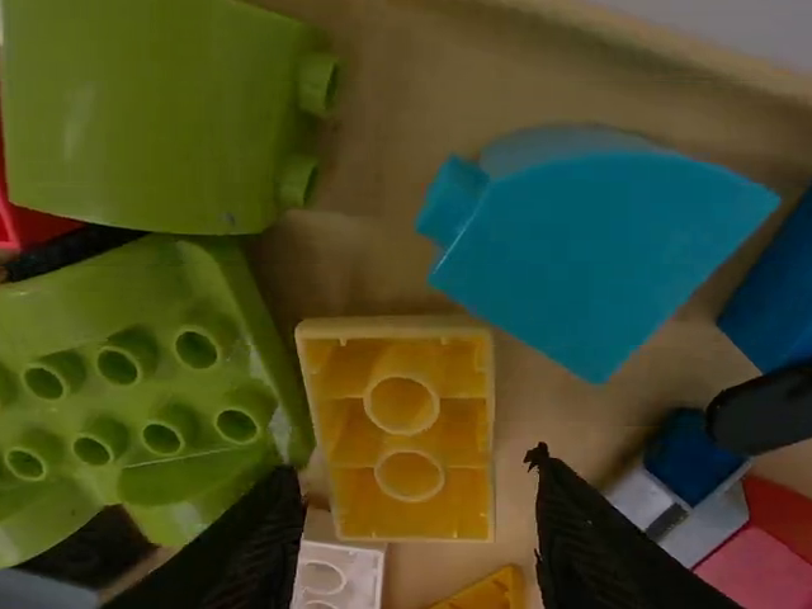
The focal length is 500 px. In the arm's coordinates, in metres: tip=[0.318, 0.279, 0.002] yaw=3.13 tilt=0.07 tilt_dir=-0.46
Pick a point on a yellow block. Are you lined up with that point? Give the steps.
Yellow block: pixel (475, 472)
Going straight down, the gripper lands at: (419, 489)
Gap right in the image ≈ 0.010 m
Gap up in the image ≈ 0.003 m
Image right, in the arm's axes = (cos(yaw), sin(yaw)) = (cos(3.13), sin(3.13)) = (-1.000, 0.012)
Image up, in the arm's axes = (-sin(yaw), cos(yaw)) = (-0.012, -1.000)
Move = gap right × image right + gap up × image up = 0.010 × (-1.000, 0.012) + 0.003 × (-0.012, -1.000) = (-0.010, -0.003) m
Target = tip + move = (0.318, 0.279) + (-0.010, -0.003) = (0.308, 0.276) m
Distance to move = √((-0.010)² + (-0.003)²) = 0.010 m
Lined up (within 0.02 m)? 0.010 < 0.02, so yes
